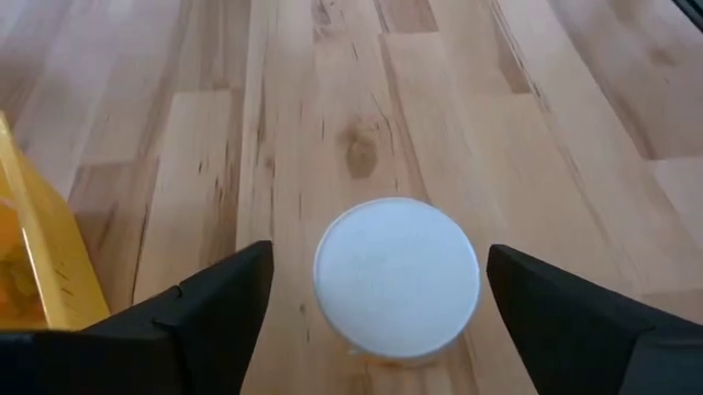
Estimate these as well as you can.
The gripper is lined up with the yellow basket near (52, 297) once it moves 0.095 metres left and 0.004 metres down.
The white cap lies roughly 0.016 metres from the fingertips.
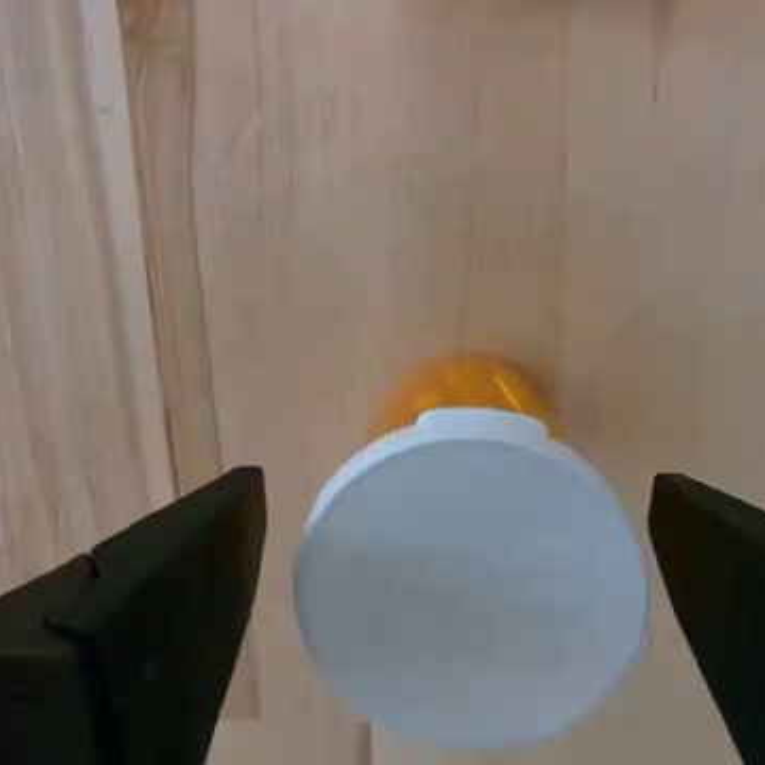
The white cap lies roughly 0.021 metres from the fingertips.
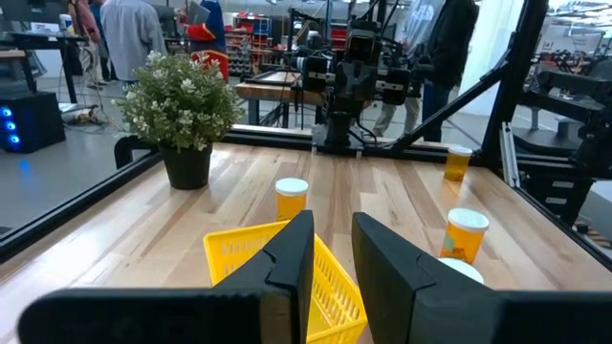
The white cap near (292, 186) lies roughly 0.307 metres from the fingertips.
